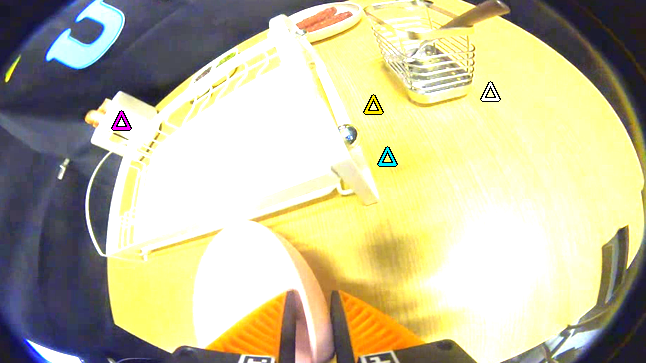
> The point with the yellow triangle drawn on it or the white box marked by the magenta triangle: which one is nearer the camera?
the point with the yellow triangle drawn on it
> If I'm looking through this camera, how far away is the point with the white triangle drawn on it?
~175 millimeters
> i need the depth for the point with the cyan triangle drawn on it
~198 millimeters
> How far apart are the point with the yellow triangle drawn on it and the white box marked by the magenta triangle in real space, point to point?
~524 millimeters
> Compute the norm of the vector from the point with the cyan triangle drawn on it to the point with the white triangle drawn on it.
~145 millimeters
